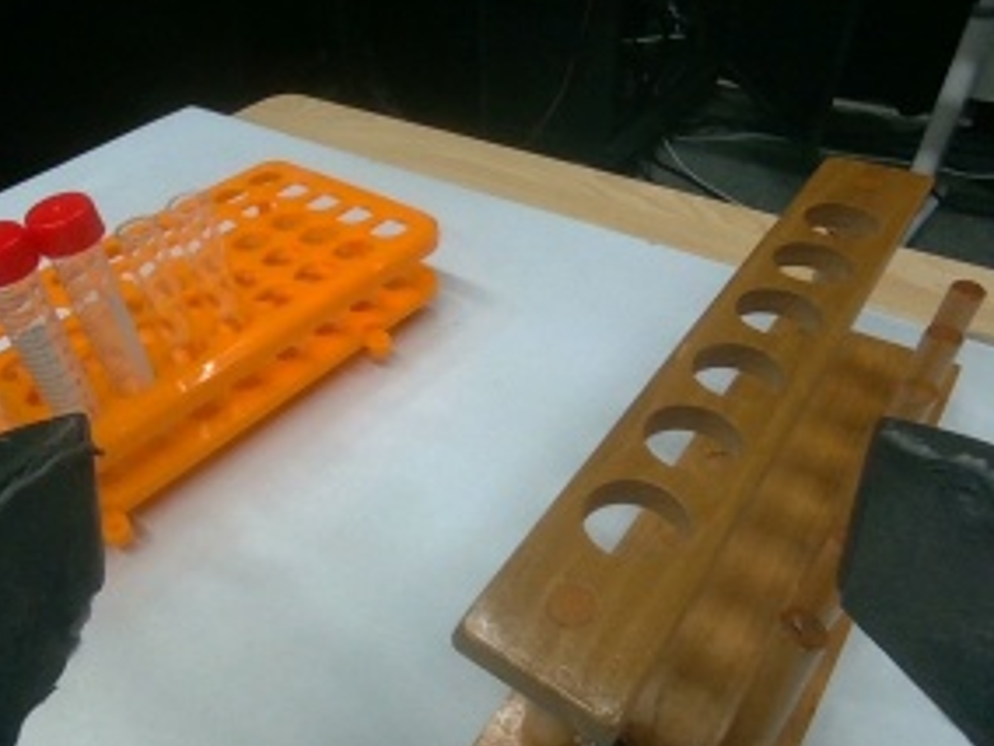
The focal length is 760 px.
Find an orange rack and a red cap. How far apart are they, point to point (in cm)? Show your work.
Orange rack: pixel (327, 246), depth ≈ 33.5 cm
Red cap: pixel (64, 222), depth ≈ 22.1 cm
Gap in the image plane ≈ 6.9 cm
Depth gap = 33.5 − 22.1 = 11.4 cm
Total distance = √(gap in the image plane² + depth gap²) = √(6.9² + 11.4²) = 13.3 cm
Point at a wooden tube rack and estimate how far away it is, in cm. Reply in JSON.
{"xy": [656, 621], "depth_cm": 14.7}
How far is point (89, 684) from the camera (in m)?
0.242
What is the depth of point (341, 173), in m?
0.497
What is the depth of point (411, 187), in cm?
47.5
